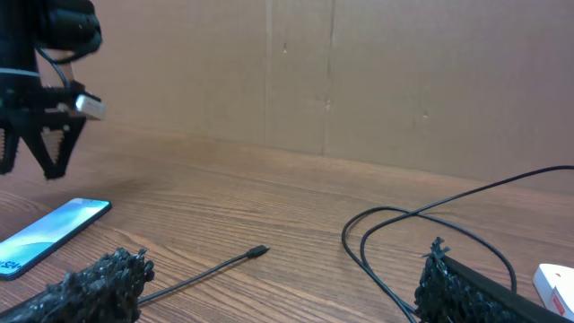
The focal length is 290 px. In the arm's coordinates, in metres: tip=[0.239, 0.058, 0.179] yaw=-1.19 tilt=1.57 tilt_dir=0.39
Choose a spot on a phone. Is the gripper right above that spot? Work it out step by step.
Phone: pixel (24, 249)
Going straight down, the gripper lands: below the image
Gap right in the image ≈ -0.325 m
Gap up in the image ≈ 0.207 m
Image right, in the arm's axes = (cos(yaw), sin(yaw)) = (cos(-1.19), sin(-1.19)) = (0.372, -0.928)
Image up, in the arm's axes = (-sin(yaw), cos(yaw)) = (0.928, 0.372)
Move = gap right × image right + gap up × image up = -0.325 × (0.372, -0.928) + 0.207 × (0.928, 0.372) = (0.071, 0.379) m
New position = tip + move = (0.239, 0.058) + (0.071, 0.379) = (0.310, 0.437) m
Length of the move = √(0.071² + 0.379²) = 0.386 m
Lined up (within 0.02 m)? 0.386 ≥ 0.02, so no
